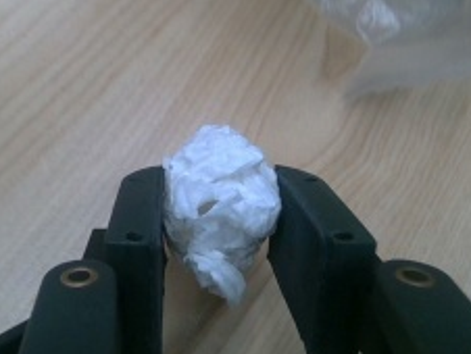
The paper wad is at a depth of 8.9 centimetres.
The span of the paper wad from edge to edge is 2.4 centimetres.
